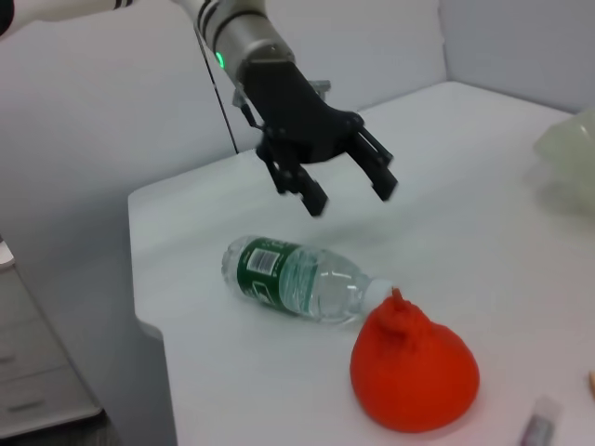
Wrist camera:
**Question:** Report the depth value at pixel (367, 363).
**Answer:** approx. 37.7 cm

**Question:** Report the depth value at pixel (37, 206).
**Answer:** approx. 88.9 cm

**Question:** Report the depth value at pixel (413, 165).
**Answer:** approx. 72.9 cm

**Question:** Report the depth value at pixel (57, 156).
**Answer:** approx. 86.6 cm

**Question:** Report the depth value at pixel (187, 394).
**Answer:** approx. 45.2 cm

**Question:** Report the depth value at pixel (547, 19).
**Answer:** approx. 73.3 cm

